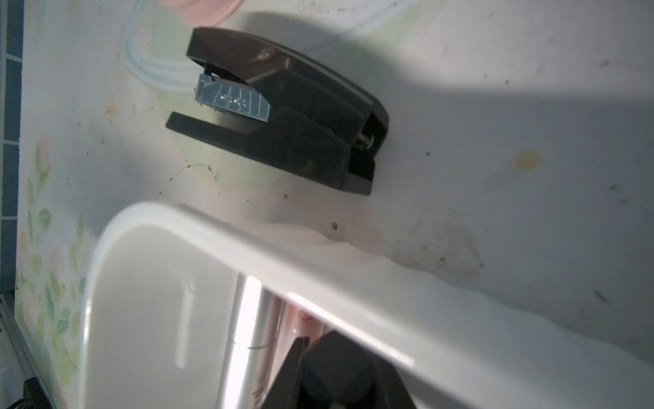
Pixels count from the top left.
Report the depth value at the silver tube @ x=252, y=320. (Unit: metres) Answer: about 0.105 metres
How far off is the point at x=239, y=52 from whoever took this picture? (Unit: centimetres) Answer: about 9.7 centimetres
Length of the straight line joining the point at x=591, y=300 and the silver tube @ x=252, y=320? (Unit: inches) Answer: about 4.7 inches
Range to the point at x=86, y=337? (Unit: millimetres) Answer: about 79 millimetres
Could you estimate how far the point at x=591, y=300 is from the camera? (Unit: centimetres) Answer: about 7.0 centimetres
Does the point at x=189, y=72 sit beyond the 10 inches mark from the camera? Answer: nope
